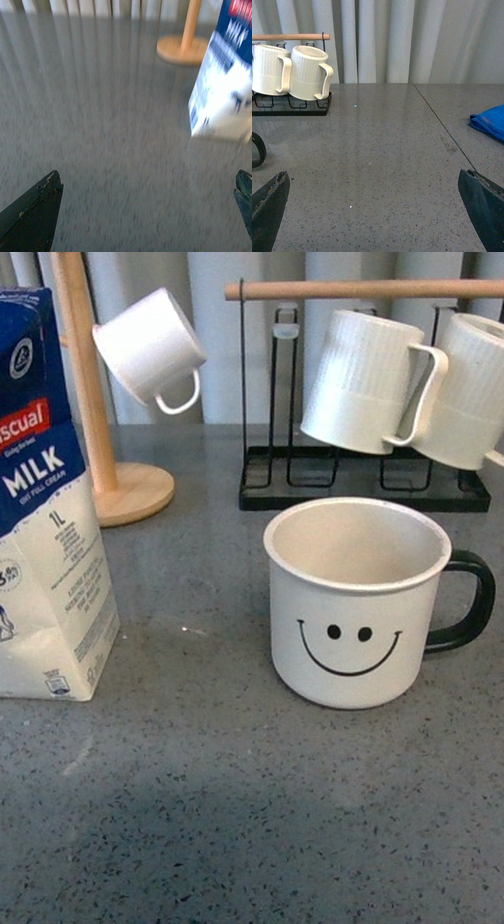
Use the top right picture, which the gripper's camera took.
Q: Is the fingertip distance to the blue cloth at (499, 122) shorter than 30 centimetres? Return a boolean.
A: false
